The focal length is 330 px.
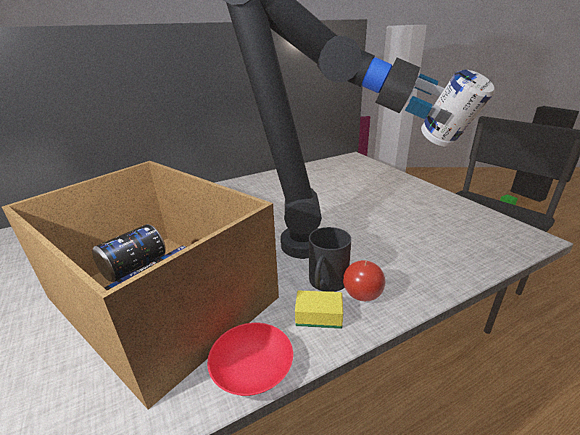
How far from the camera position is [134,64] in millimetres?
974

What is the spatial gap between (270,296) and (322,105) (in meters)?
0.909

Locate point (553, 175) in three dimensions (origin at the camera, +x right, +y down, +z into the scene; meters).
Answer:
(1.150, -0.185, 1.456)

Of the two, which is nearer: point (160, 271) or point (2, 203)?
point (160, 271)

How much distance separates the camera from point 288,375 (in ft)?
1.762

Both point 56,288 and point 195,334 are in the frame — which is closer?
point 195,334

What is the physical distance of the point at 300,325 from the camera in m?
0.624

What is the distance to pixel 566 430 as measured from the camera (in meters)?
1.154

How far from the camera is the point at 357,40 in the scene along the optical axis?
1280mm

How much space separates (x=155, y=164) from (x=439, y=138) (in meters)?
0.639

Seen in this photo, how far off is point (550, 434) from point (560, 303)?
771mm

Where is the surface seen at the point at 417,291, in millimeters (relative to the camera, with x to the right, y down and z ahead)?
(269, 154, 700)

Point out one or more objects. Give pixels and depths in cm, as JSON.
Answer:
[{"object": "mug", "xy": [328, 258], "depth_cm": 66.3}, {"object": "bowl", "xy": [250, 359], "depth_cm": 56.2}, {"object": "jar", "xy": [461, 106], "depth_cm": 64.1}, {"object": "sponge", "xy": [319, 309], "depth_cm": 60.9}]

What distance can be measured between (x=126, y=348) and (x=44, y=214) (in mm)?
398

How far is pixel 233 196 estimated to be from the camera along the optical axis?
639mm

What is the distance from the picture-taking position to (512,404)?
4.056 ft

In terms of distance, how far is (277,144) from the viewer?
0.695 meters

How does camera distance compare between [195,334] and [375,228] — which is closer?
[195,334]
